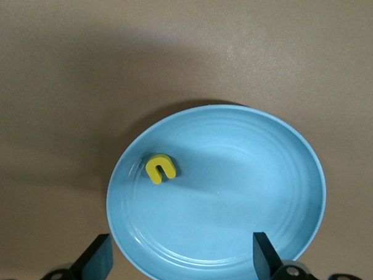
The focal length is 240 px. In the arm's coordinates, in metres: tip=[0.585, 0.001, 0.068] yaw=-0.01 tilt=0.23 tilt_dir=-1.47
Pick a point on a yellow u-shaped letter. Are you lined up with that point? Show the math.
Yellow u-shaped letter: at (162, 168)
Going straight down, the gripper lands at: (184, 187)
Gap right in the image: about -0.020 m
Gap up in the image: about 0.022 m
Image right, in the arm's axes = (cos(yaw), sin(yaw)) = (cos(-0.01), sin(-0.01)) = (1.000, -0.010)
Image up, in the arm's axes = (-sin(yaw), cos(yaw)) = (0.010, 1.000)
Move = gap right * image right + gap up * image up = -0.020 * (1.000, -0.010) + 0.022 * (0.010, 1.000) = (-0.020, 0.022) m
Goal = tip + move = (0.585, 0.001) + (-0.020, 0.022) = (0.565, 0.023) m
Length of the move = sqrt((-0.020)^2 + 0.022^2) = 0.030 m
Lined up (within 0.02 m)? 0.030 >= 0.02, so no
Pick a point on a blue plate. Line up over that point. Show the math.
Blue plate: at (272, 185)
Going straight down, the gripper lands at: (184, 187)
Gap right in the image: about 0.084 m
Gap up in the image: about 0.001 m
Image right, in the arm's axes = (cos(yaw), sin(yaw)) = (cos(-0.01), sin(-0.01)) = (1.000, -0.010)
Image up, in the arm's axes = (-sin(yaw), cos(yaw)) = (0.010, 1.000)
Move = gap right * image right + gap up * image up = 0.084 * (1.000, -0.010) + 0.001 * (0.010, 1.000) = (0.084, 0.000) m
Goal = tip + move = (0.585, 0.001) + (0.084, 0.000) = (0.669, 0.001) m
Length of the move = sqrt(0.084^2 + 0.000^2) = 0.084 m
Lined up to begin with (within 0.02 m)? 0.084 >= 0.02, so no
